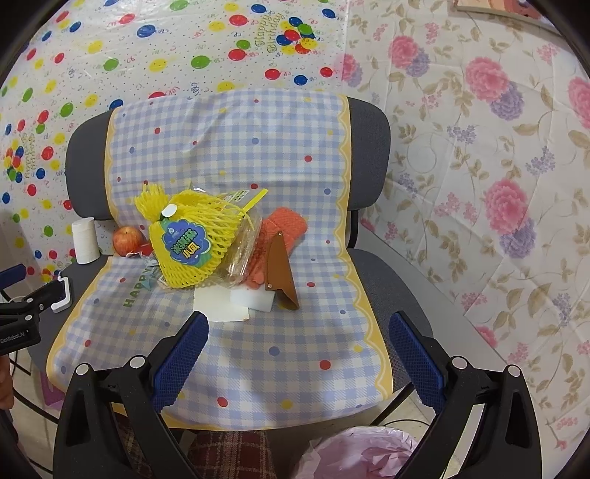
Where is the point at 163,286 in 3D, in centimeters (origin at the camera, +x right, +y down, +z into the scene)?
(-24.3, 6.3, 35.8)

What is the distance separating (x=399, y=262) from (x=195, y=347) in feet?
2.090

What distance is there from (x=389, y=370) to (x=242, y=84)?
2.496 ft

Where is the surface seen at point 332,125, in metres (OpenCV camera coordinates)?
(0.075, -0.274, 0.437)

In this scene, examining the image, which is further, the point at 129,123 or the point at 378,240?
the point at 378,240

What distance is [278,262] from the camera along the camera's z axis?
38.1 cm

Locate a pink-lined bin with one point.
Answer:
(361, 456)

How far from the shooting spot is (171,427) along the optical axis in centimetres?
22.0

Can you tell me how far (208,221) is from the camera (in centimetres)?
25.7

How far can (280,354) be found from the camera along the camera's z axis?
294 mm

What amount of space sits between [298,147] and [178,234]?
1.040 ft

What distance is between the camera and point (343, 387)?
0.260 metres

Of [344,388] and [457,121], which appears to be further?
[457,121]

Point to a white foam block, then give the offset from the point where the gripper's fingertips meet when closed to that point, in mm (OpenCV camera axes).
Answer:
(250,298), offset (-74, 37, 217)

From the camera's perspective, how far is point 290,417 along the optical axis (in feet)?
0.787

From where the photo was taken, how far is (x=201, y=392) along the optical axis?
9.43 inches

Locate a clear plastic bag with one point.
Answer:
[240,258]

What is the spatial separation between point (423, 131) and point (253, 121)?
0.405m

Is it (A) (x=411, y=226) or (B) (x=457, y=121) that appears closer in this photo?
(B) (x=457, y=121)

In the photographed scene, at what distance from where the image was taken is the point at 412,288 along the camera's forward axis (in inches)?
23.23
